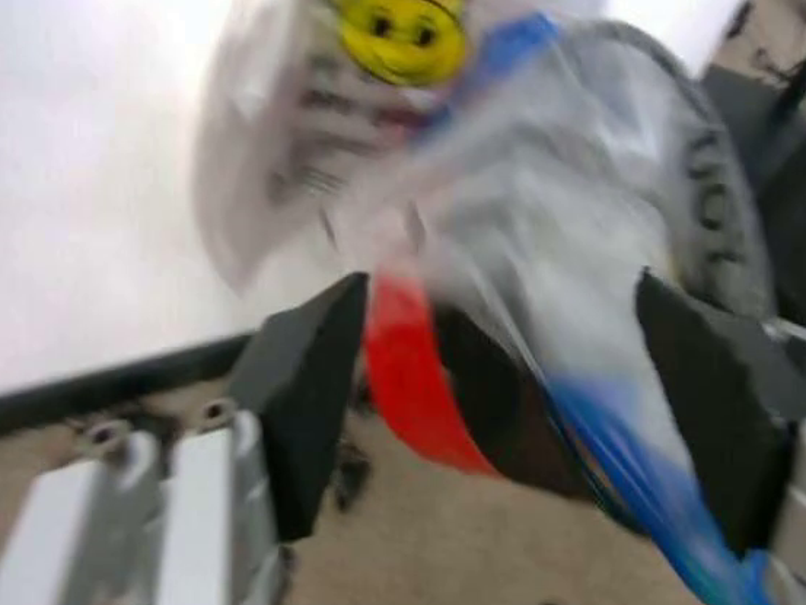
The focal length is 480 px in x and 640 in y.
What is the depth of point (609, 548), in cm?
63.5
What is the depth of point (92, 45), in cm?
30.9
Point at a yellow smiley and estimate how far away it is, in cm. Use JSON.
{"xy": [398, 0], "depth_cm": 36.0}
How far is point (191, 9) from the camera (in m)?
0.323
